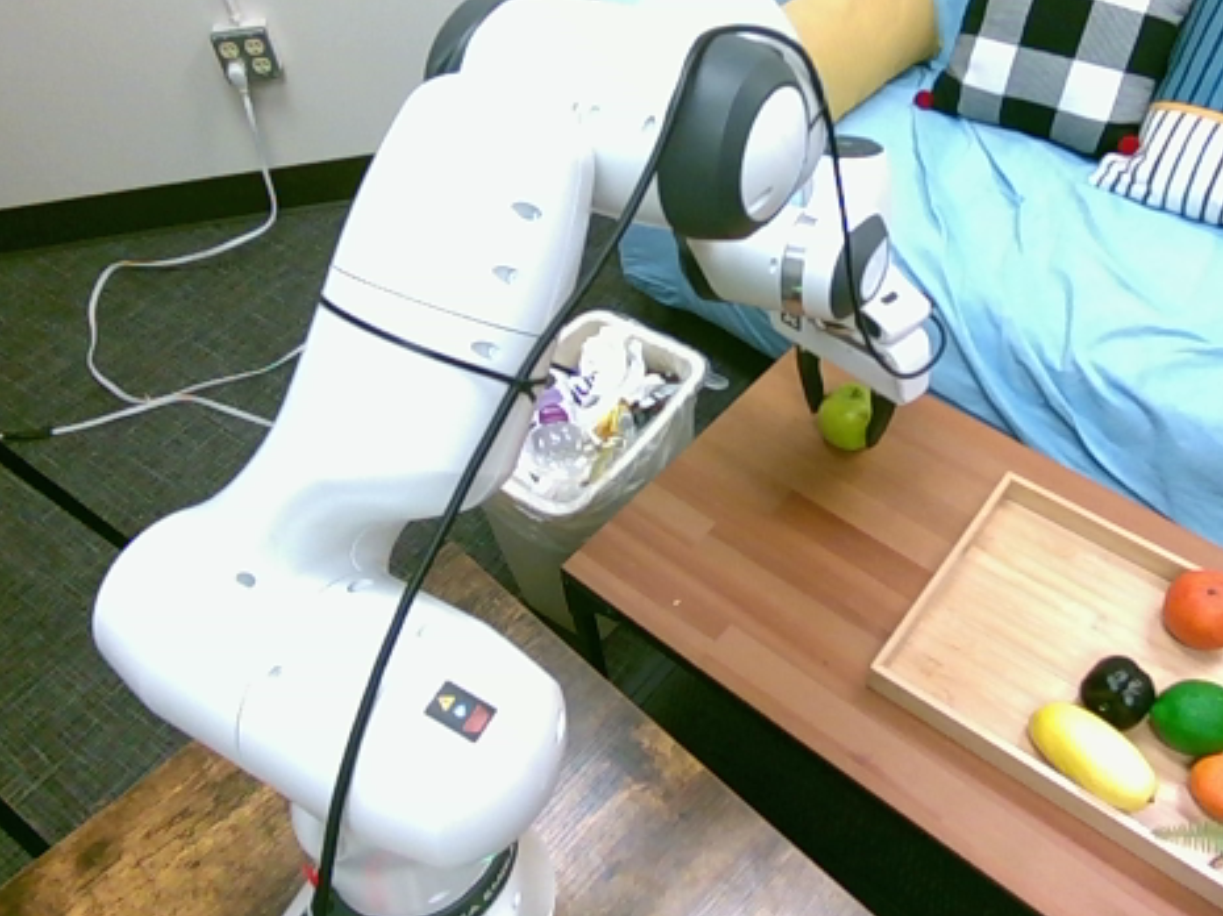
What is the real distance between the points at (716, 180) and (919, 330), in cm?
55.0
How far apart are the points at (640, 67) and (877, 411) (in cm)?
63.9
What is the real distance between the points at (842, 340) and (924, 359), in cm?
9.0
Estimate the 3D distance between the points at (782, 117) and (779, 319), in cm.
63.0
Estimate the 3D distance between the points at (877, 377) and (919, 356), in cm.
5.3
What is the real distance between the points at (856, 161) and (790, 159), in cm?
41.4
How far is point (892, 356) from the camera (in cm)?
100.4
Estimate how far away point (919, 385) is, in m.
1.03
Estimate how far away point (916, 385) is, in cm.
103.1
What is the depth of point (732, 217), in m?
0.53
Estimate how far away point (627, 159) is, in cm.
52.2
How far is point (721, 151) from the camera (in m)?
0.50
